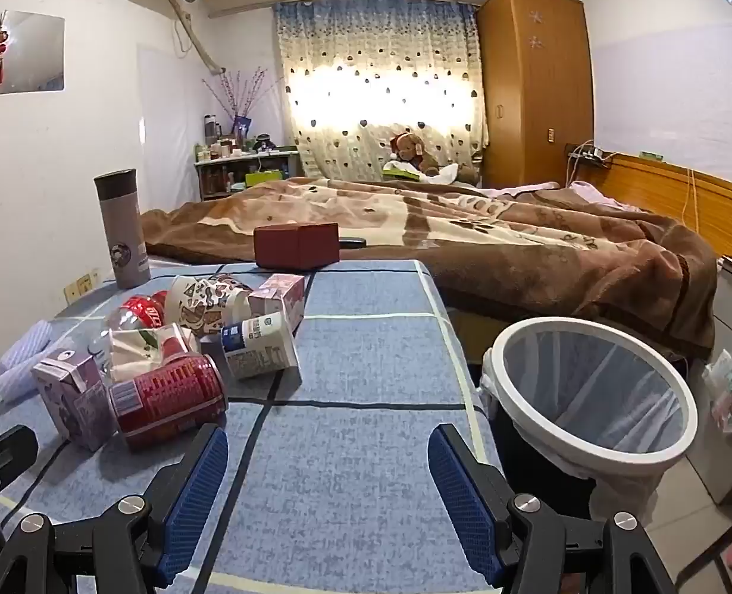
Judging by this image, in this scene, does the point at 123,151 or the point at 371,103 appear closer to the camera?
the point at 123,151

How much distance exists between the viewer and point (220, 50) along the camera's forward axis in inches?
90.05

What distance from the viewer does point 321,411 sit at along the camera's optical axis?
0.880ft

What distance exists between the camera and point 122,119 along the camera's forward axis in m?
1.420

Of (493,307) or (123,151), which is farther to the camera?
(123,151)

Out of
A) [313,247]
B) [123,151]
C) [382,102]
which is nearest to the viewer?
[313,247]

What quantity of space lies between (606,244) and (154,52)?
7.892 feet

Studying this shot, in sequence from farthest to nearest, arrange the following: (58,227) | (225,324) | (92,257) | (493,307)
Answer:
(92,257) > (58,227) > (493,307) > (225,324)

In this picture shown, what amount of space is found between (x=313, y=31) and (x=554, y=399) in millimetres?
2915

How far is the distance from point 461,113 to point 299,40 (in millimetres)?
1328

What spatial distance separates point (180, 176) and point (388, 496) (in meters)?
2.415

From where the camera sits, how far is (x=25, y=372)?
9.64 inches

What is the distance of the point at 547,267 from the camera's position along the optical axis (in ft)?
2.532

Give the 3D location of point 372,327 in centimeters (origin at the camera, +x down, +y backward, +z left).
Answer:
(3.2, -39.1, -0.7)

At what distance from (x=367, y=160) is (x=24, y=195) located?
2282 millimetres

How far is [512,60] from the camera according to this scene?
1.798 meters

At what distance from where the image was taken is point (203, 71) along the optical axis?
2222 mm

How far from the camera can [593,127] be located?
1823 millimetres

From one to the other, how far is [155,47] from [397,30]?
170.4 cm

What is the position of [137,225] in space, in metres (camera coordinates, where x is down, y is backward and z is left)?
(-0.128, -0.510, 0.366)

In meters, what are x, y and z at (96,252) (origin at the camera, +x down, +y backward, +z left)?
(-0.241, -1.325, 1.189)

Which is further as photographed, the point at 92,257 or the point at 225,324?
the point at 92,257

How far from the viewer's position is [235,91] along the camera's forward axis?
95.08 inches
